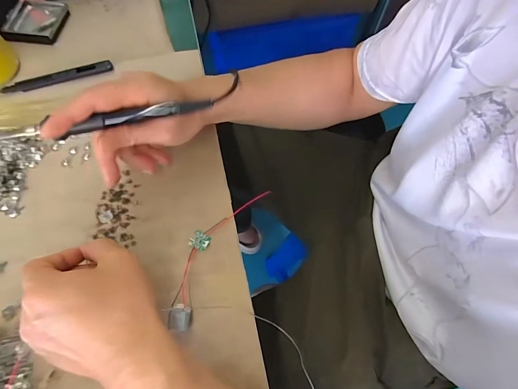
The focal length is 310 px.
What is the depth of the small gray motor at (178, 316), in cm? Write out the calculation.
Edge pixels: (180, 303), (180, 332)
Physical size ≈ 2.7 cm
Apparent size = 332 - 303 = 29 px
Depth = focal length * physical size / apparent size = 310 * 2.7 / 29 = 28.9 cm
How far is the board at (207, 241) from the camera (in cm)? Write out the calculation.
Edge pixels: (256, 196), (173, 307)
Physical size ≈ 14.6 cm
Apparent size = sqrt((256 - 173)^2 + (307 - 196)^2) = 139 px
Depth = focal length * physical size / apparent size = 310 * 14.6 / 139 = 32.6 cm
